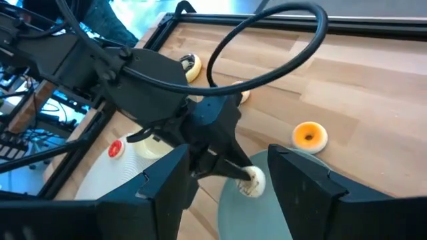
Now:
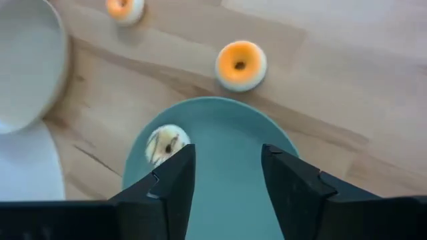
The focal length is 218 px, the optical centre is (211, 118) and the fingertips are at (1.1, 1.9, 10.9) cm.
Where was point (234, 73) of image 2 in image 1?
[304, 141]
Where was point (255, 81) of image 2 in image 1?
[318, 148]
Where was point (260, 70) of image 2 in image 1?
[322, 141]
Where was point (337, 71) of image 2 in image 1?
[383, 149]
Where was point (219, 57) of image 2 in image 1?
[294, 130]
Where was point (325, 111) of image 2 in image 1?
[372, 177]
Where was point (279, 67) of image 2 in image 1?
[337, 142]
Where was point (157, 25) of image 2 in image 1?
[255, 106]
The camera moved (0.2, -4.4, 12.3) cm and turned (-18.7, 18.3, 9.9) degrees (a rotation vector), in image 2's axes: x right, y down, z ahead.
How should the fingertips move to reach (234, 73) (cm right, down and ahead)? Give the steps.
Same point in image 1: (304, 141)
Lens distortion: small, but there's too little parallax to triangulate reliably
Depth by eye ≈ 20.6 cm
Right of the camera = (x - centre x) · depth / focal length = (234 - 211) · 20.6 / 218 = 2.2 cm
Down from the camera = (y - centre y) · depth / focal length = (73 - 118) · 20.6 / 218 = -4.3 cm
From the fingertips = (right, down, depth) - fingertips = (2.2, -4.3, 20.6) - (1.1, 1.9, 10.9) = (1.1, -6.2, 9.7) cm
If I closed now, would that point be between the fingertips? no
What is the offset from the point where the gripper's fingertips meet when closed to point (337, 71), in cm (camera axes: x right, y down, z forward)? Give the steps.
Same point in image 1: (383, 149)
Lens distortion: small
Corrected for the turn = (383, 149) rotated by (18.7, -18.3, -9.9) degrees = (289, 57)
Shift in x = 289 - 337 = -48 px
Pixels from centre = 289 - 211 = 78 px
Depth = (focal length · move right - pixels from centre · move ahead) / shift = (218 · 0.2 - 78 · 12.3) / (-48) = (43.6 - 959.4) / (-48) = -915.8 / (-48) = 19.1 cm
Right of the camera ≈ 11.2 cm
Down from the camera ≈ -4.2 cm
From the fingertips = (right, down, depth) - fingertips = (11.2, -4.2, 19.1) - (1.1, 1.9, 10.9) = (10.1, -6.1, 8.2) cm
If I closed now, would that point be between the fingertips? no
